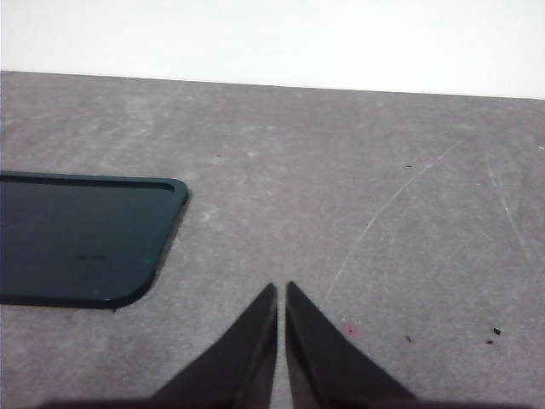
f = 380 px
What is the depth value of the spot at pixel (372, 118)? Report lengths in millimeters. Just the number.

577

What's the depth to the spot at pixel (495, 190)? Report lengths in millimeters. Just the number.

412

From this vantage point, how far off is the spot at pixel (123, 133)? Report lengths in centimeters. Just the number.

49

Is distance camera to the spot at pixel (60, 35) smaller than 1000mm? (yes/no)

Yes

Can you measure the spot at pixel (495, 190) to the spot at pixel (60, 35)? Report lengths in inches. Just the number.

28

